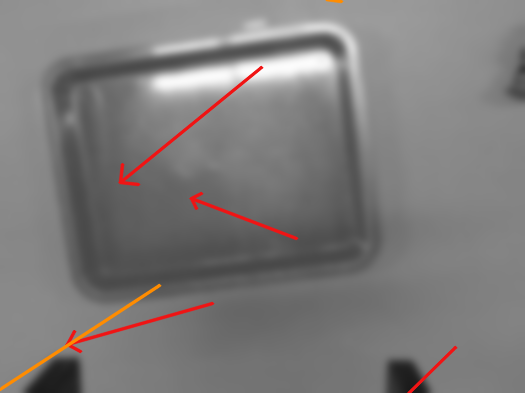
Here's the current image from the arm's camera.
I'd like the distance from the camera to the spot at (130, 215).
22.6 inches
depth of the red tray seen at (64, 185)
21.4 inches
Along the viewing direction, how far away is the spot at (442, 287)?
22.5 inches
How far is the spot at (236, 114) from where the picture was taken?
21.8 inches
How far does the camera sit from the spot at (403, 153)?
21.8 inches
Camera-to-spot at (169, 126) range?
22.0 inches
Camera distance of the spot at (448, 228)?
22.2 inches
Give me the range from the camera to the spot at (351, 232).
22.3 inches
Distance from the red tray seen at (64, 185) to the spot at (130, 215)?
3.0 inches
